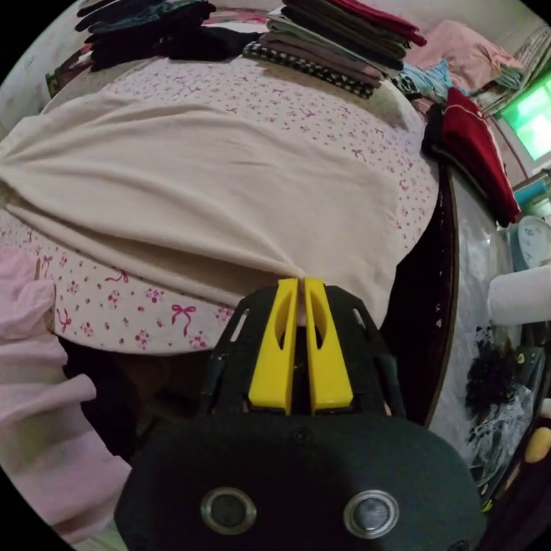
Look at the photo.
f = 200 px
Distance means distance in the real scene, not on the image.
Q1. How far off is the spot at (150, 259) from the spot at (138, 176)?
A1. 155 mm

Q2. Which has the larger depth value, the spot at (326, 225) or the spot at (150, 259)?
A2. the spot at (326, 225)

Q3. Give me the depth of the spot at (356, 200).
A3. 341 mm

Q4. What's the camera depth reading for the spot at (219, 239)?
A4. 279 mm

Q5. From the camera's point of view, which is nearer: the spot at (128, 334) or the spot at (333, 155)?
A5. the spot at (128, 334)

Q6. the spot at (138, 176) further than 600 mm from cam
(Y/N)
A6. N

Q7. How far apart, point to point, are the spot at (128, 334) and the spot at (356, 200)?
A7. 437 mm

